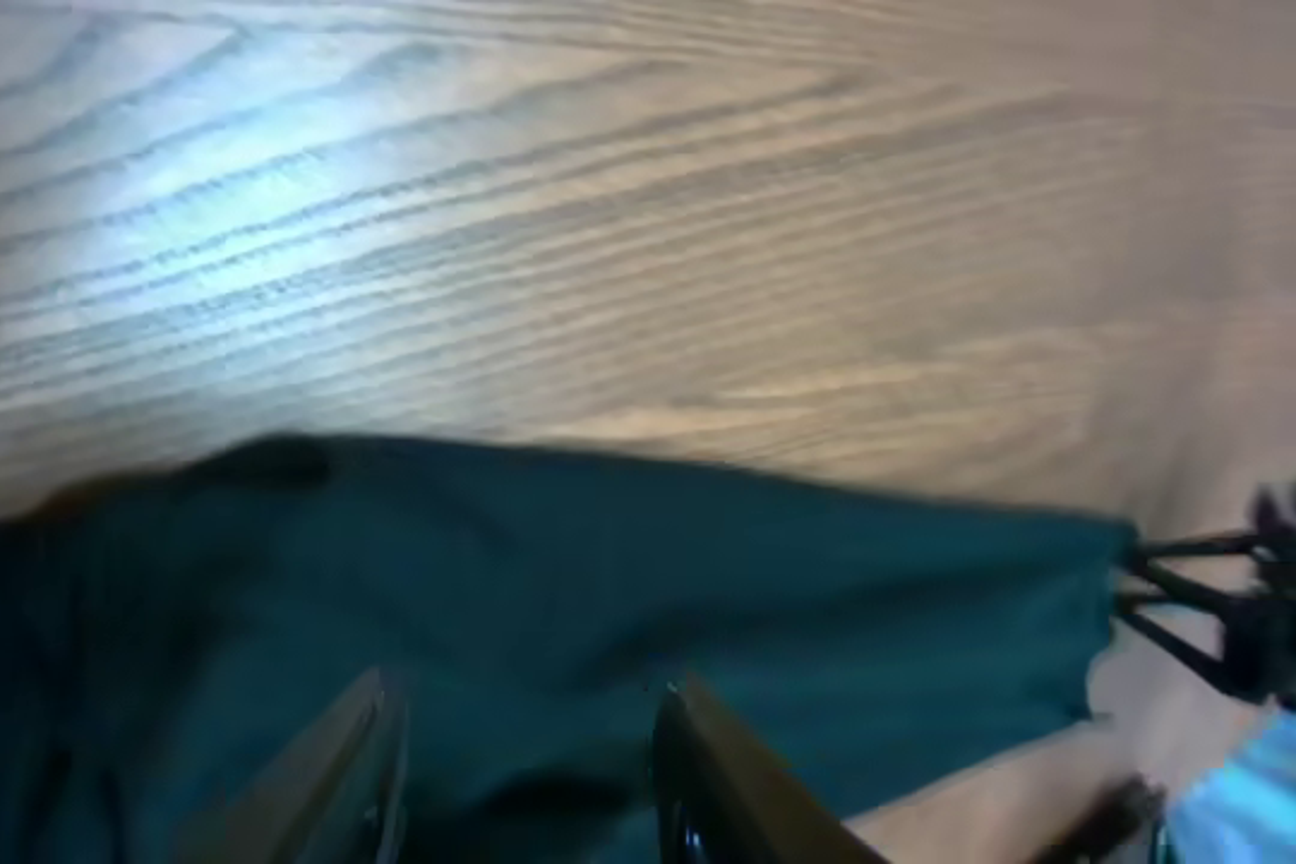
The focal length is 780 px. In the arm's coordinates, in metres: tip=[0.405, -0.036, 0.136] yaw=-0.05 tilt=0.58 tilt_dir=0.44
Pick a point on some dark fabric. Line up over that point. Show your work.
Dark fabric: at (49, 673)
Going straight down, the gripper lands at: (271, 463)
Offset right in the picture ≈ -0.060 m
Offset up in the picture ≈ -0.050 m
Picture right, in the arm's axes = (cos(yaw), sin(yaw)) = (cos(-0.05), sin(-0.05)) = (0.999, -0.050)
Picture up, in the arm's axes = (-sin(yaw), cos(yaw)) = (0.050, 0.999)
Move = offset right × picture right + offset up × picture up = -0.060 × (0.999, -0.050) + (-0.050) × (0.050, 0.999) = (-0.062, -0.047) m
Goal = tip + move = (0.405, -0.036) + (-0.062, -0.047) = (0.343, -0.083) m
Length of the move = √((-0.062)² + (-0.047)²) = 0.078 m
Lined up before moving (within 0.02 m)? 0.078 ≥ 0.02, so no
